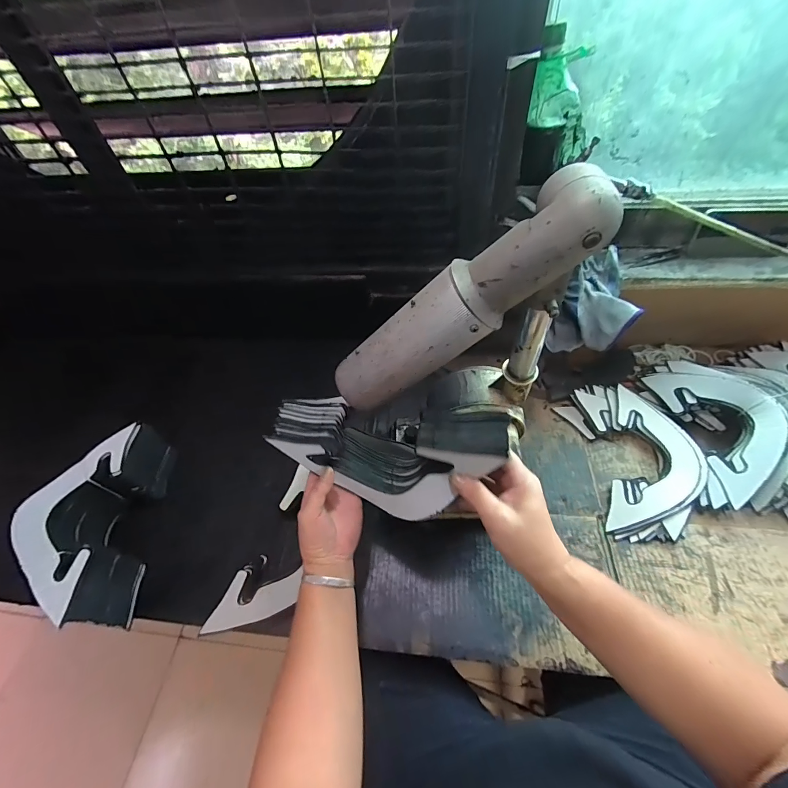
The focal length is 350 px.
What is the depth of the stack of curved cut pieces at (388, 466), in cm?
39.3
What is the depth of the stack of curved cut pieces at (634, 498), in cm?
58.4
